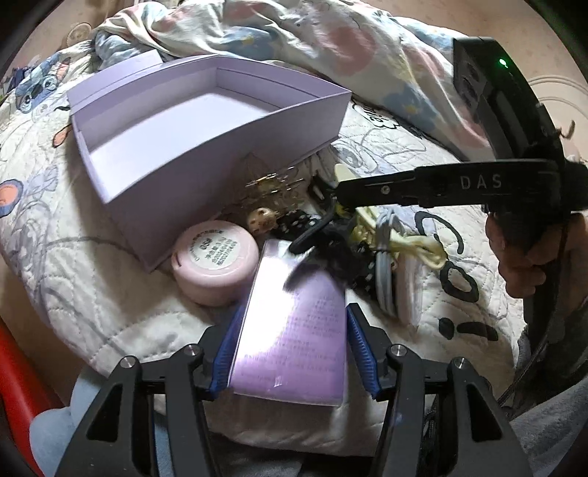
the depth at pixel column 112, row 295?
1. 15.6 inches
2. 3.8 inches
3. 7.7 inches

2.

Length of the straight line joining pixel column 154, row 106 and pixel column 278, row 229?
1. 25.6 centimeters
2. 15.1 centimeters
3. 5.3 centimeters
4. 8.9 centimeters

1.

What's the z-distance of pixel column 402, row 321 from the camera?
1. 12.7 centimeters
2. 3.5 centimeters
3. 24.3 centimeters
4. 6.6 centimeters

1.

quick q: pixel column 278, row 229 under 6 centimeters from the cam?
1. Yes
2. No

2.

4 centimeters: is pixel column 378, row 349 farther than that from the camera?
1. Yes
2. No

1.

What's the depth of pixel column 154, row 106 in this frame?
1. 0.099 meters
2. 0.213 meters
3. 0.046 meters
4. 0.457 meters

2.

